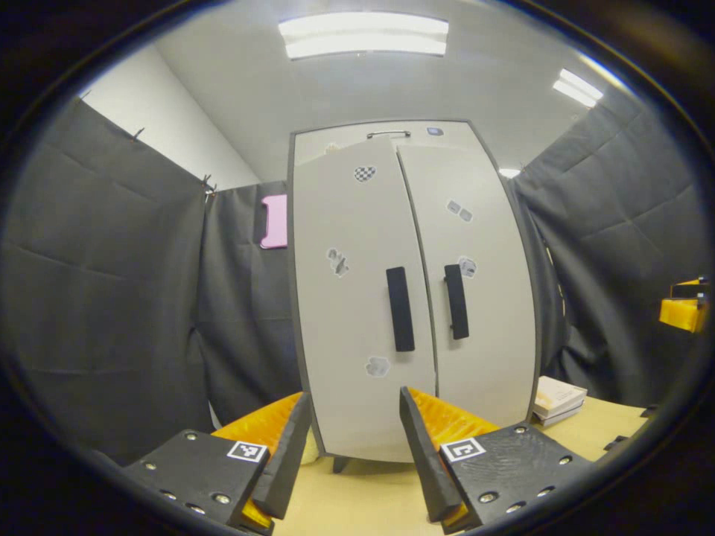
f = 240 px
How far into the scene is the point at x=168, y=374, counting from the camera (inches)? It's roughly 21.3in from the lens.
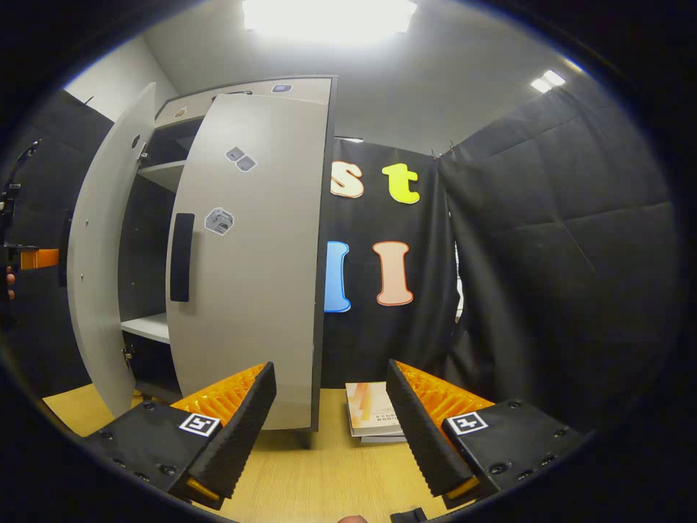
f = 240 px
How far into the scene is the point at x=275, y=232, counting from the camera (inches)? It's roughly 13.3in from the lens.
